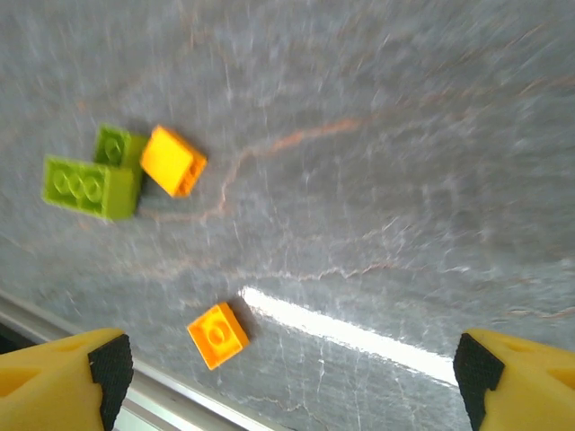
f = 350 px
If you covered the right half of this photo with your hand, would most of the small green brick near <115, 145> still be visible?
yes

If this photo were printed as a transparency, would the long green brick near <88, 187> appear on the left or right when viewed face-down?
right

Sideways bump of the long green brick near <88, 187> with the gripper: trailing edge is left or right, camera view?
right

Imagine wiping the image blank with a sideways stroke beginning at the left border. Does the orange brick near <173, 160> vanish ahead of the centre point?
yes

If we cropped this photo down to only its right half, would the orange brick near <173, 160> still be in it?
no

